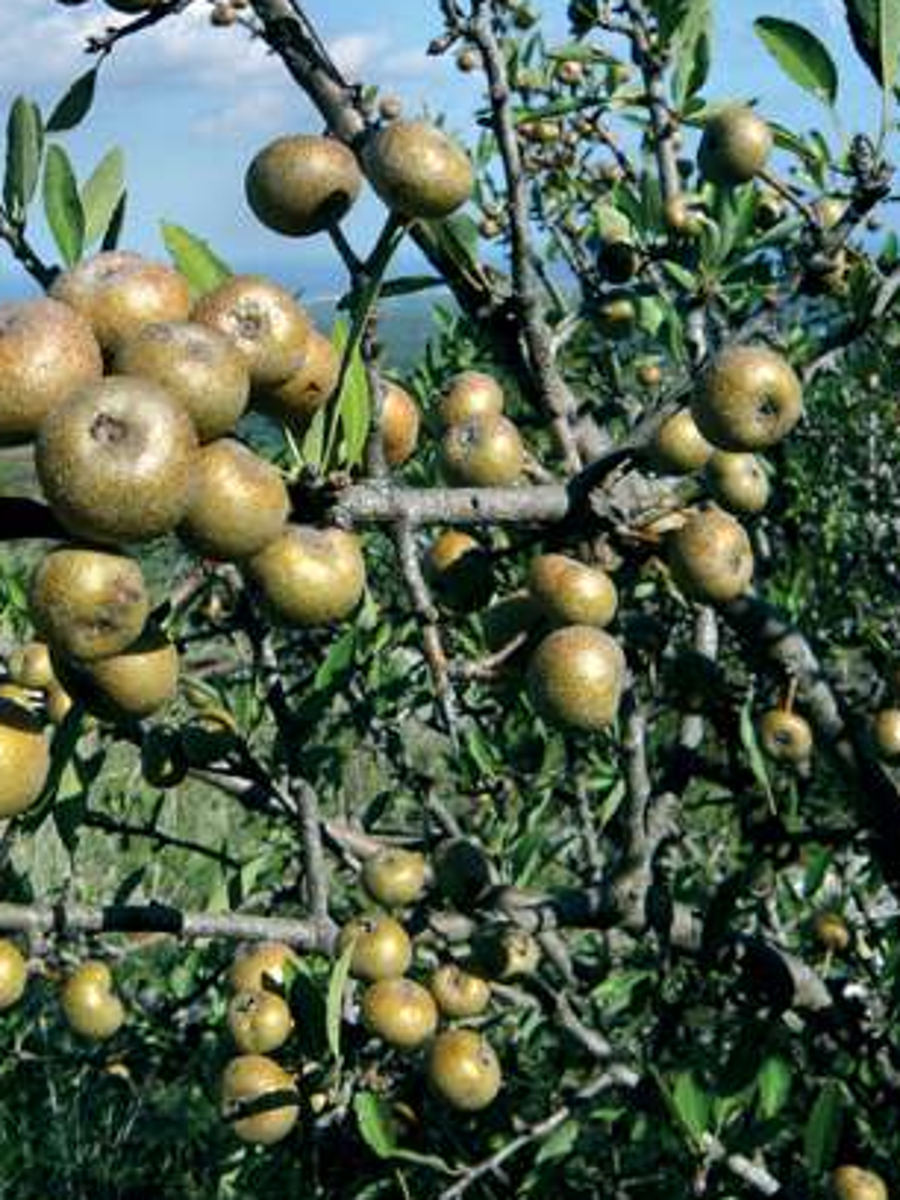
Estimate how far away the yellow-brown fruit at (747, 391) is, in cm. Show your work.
Opposite edges: (691, 398), (802, 398)
Physical size ≈ 2.2 cm
Size in pixels = 802 − 691 = 111 px
Focal length ≈ 2030 px
Distance = focal length × physical size ÷ size in pixels = 2030 × 2.2 ÷ 111 = 40.2 cm
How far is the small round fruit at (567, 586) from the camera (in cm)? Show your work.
Opposite edges: (527, 591), (617, 591)
Physical size ≈ 2.0 cm
Size in pixels = 617 − 527 = 90 px
Distance = focal length × physical size ÷ size in pixels = 2030 × 2.0 ÷ 90 = 45.1 cm
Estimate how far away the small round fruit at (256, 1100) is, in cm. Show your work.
Opposite edges: (262, 1055), (262, 1146)
Physical size ≈ 2.8 cm
Size in pixels = 1146 − 1055 = 91 px
Distance = focal length × physical size ÷ size in pixels = 2030 × 2.8 ÷ 91 = 62.5 cm
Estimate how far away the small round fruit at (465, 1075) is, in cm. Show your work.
Opposite edges: (465, 1028), (465, 1112)
Physical size ≈ 2.5 cm
Size in pixels = 1112 − 1028 = 84 px
Distance = focal length × physical size ÷ size in pixels = 2030 × 2.5 ÷ 84 = 60.4 cm
